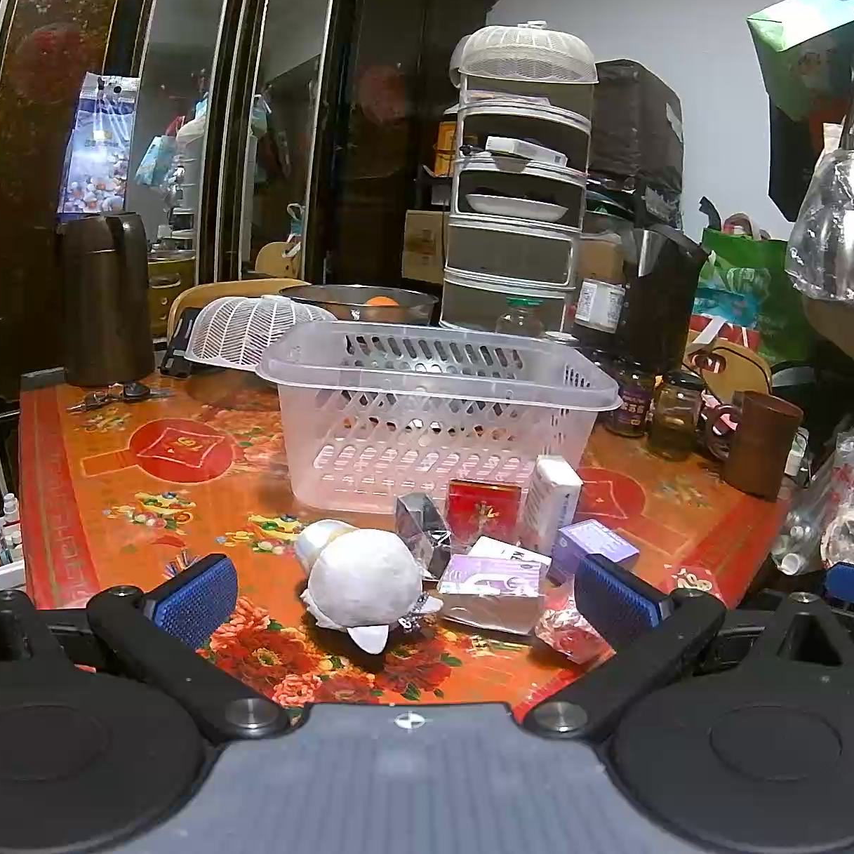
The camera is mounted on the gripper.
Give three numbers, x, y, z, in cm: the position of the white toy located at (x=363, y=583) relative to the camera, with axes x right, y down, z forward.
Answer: (-2.3, 8.1, 28.4)
